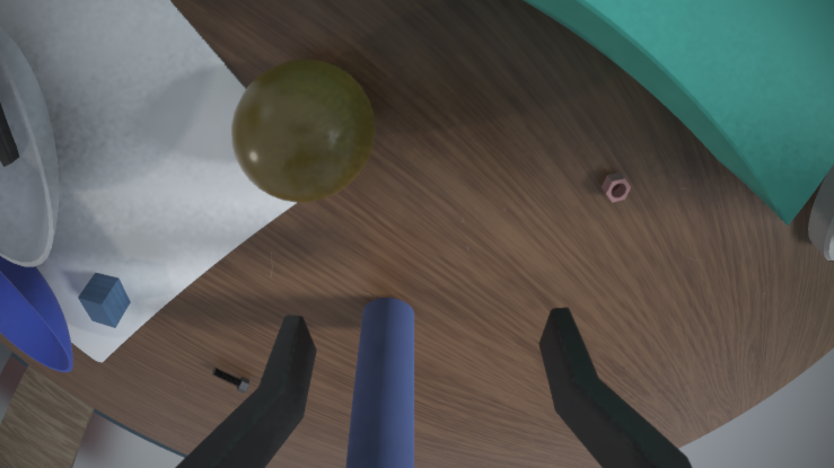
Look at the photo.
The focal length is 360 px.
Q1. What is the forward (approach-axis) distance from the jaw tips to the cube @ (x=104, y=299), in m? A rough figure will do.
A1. About 0.03 meters.

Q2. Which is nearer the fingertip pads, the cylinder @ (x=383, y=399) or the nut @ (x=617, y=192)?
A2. The cylinder.

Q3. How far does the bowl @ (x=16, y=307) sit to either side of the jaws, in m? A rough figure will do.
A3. Left by 0.35 meters.

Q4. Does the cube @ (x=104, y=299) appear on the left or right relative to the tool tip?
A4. Left.

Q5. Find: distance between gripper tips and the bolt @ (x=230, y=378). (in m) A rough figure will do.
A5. About 0.17 meters.

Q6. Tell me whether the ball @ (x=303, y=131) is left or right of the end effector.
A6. Left.

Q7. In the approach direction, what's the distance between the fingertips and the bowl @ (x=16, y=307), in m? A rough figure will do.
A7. About 0.03 meters.

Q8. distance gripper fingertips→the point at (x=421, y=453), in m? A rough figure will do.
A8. About 0.26 meters.

